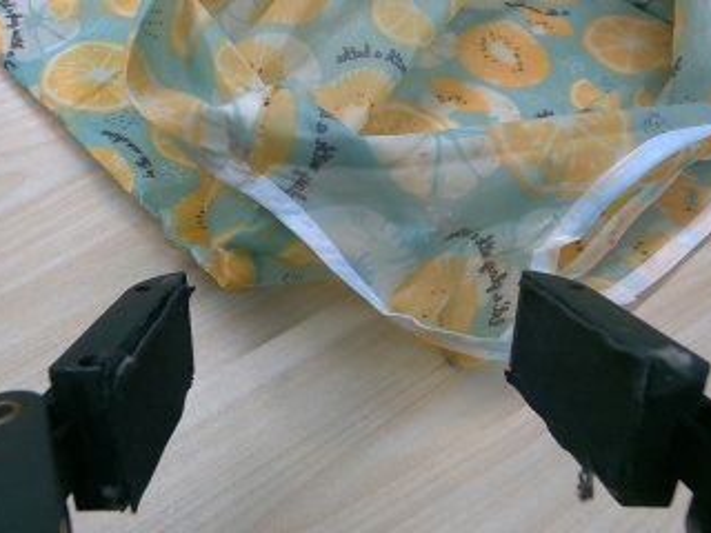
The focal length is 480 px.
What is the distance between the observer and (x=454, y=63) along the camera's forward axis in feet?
0.792

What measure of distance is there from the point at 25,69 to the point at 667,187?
0.284 metres

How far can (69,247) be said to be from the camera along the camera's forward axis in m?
0.178

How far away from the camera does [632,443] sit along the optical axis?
0.067 m

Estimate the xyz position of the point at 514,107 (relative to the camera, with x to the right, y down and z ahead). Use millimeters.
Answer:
(73, -74, 231)

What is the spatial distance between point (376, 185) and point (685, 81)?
16.8 cm

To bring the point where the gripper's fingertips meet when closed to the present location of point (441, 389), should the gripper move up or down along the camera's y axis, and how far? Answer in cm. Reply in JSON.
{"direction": "down", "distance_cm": 3.4}

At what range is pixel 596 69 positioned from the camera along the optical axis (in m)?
0.248

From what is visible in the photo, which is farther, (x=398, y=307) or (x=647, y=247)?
(x=647, y=247)

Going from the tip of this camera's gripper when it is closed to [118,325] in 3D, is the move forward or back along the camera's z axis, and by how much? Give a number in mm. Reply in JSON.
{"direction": "back", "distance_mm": 40}

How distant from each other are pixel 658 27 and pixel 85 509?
0.324 meters

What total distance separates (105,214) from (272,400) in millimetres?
102

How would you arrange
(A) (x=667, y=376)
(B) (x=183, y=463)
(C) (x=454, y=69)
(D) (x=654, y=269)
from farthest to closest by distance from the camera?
(C) (x=454, y=69)
(D) (x=654, y=269)
(B) (x=183, y=463)
(A) (x=667, y=376)

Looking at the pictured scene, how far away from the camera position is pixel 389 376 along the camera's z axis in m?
0.165

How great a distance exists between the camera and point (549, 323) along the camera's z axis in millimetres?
85

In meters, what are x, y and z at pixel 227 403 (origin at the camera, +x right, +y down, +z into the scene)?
(-0.042, 0.045, 0.156)

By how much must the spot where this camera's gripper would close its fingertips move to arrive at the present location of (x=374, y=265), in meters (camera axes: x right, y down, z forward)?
(0.005, -0.008, 0.031)

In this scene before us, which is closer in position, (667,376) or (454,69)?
(667,376)

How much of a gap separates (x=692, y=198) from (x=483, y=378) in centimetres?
11.9

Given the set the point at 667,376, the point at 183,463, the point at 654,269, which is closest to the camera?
the point at 667,376

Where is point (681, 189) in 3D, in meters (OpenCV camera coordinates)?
(0.132, -0.031, 0.206)

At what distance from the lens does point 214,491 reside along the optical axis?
0.143 metres

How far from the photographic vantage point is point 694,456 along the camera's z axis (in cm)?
6.6

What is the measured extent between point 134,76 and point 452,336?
0.127 m

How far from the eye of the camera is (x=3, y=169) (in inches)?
7.53

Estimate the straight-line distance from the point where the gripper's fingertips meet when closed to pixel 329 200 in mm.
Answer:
36

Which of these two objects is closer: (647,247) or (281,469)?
(281,469)
